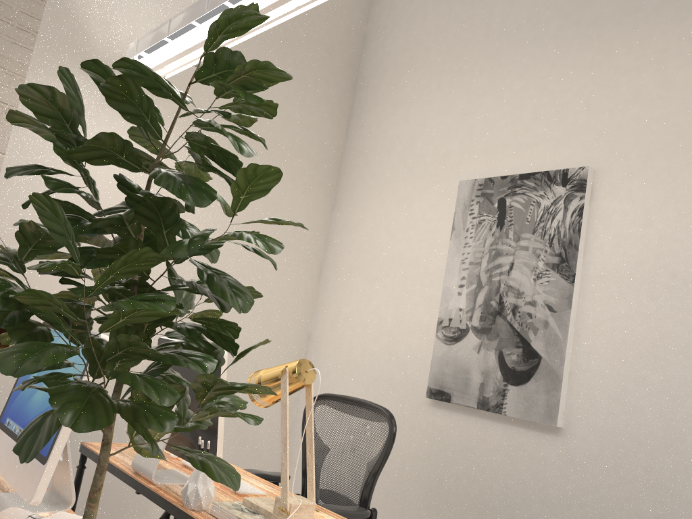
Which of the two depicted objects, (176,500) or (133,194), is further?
(176,500)

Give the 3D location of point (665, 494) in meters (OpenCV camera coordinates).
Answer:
(1.21, 0.85, 2.27)

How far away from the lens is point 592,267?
2.67 meters

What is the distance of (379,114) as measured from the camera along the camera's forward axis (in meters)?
3.98

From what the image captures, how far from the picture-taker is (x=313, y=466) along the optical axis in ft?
5.88

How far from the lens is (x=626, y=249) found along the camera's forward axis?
2.59 m

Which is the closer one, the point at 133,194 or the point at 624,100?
the point at 133,194

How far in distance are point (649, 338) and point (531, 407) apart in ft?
1.91

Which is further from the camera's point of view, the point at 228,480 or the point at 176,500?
the point at 176,500

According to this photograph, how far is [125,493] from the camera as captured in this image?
10.3 ft

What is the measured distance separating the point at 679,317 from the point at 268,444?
2.46m

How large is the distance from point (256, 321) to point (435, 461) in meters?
1.36

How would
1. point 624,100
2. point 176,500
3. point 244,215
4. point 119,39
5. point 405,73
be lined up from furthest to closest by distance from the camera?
point 405,73
point 244,215
point 119,39
point 624,100
point 176,500

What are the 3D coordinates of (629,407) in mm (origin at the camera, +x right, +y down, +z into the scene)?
(1150, 561, 2430)

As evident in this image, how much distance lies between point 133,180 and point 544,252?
2.11 m

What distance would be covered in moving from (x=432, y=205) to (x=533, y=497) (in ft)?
5.35

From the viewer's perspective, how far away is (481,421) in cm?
290

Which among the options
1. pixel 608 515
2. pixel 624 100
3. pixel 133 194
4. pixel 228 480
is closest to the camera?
pixel 133 194

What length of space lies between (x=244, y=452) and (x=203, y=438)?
5.57ft

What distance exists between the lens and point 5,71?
9.00ft

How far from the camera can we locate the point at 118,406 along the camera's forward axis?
30.3 inches

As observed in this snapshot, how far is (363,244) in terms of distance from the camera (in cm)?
380

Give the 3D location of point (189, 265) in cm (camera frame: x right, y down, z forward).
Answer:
(-88, -2, 338)
